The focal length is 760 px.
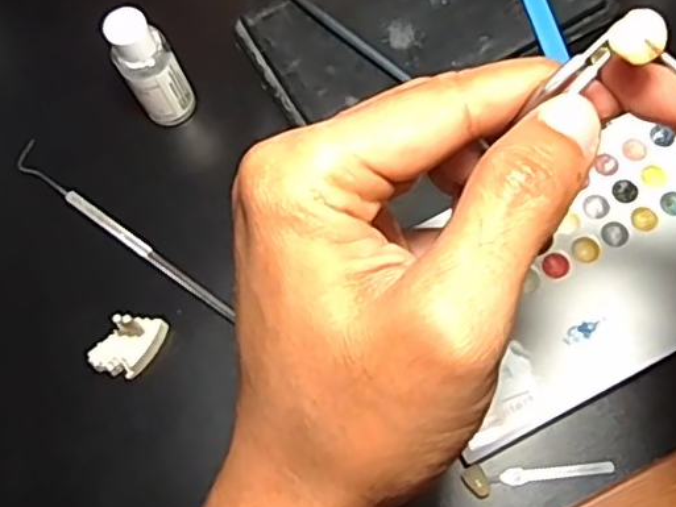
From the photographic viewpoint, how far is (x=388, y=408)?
0.524 feet

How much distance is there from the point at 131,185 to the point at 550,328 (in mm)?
309

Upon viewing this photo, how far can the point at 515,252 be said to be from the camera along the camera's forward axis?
15.4 centimetres

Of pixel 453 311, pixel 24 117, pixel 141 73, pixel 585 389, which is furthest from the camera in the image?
pixel 24 117

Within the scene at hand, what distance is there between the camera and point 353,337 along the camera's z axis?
6.33 inches

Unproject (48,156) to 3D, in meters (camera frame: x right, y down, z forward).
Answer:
(-0.175, -0.059, 0.470)

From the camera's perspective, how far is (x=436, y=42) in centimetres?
33.7

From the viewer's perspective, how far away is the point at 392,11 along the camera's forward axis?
1.127ft

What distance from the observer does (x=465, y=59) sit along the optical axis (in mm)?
334

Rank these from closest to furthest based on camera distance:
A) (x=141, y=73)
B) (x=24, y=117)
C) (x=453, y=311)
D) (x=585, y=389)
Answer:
(x=453, y=311)
(x=585, y=389)
(x=141, y=73)
(x=24, y=117)

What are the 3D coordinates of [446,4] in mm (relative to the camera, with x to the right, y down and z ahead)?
(49, -112, 342)

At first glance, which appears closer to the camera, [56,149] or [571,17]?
[571,17]

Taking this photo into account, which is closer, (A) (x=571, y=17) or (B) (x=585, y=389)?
(B) (x=585, y=389)

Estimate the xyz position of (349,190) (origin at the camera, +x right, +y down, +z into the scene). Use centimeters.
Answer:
(0.3, -1.4, 17.3)

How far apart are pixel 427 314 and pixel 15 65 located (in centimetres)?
39.8

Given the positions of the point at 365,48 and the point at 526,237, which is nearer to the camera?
the point at 526,237

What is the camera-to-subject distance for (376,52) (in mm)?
333

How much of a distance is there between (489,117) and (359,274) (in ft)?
0.16

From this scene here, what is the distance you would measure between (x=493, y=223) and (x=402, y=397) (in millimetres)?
40

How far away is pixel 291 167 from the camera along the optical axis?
0.565ft

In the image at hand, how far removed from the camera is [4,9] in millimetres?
460

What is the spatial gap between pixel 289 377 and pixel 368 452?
2.4 centimetres

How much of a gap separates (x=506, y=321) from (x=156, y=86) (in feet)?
0.72
